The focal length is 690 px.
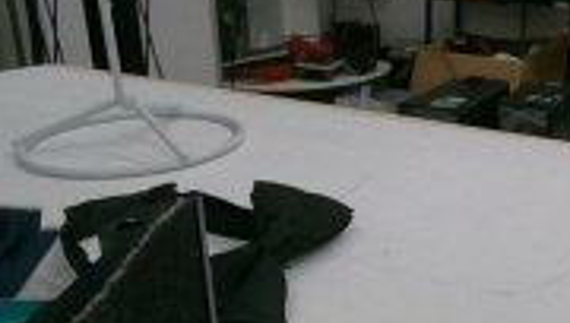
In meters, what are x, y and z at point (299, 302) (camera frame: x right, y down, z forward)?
(0.006, 0.054, 0.263)

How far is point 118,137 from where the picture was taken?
489 mm

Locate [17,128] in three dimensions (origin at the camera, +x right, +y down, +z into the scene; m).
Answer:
(-0.181, -0.022, 0.524)

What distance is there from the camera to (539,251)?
0.286 metres

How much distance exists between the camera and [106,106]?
19.12 inches

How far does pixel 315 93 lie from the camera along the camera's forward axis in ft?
9.838

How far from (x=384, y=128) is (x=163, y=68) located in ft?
5.937

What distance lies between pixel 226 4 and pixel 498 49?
1.149 meters

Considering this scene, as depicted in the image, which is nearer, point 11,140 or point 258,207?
point 258,207

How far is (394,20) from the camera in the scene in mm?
3443

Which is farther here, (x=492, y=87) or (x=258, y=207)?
(x=492, y=87)

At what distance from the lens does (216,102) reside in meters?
0.575

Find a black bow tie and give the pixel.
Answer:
(264,232)

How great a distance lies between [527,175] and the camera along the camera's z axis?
14.71 inches

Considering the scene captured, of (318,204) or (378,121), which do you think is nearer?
(318,204)

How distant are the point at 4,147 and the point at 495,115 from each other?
59.23 inches

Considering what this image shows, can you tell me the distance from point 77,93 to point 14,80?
0.091 metres

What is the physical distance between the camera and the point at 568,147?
41.8cm
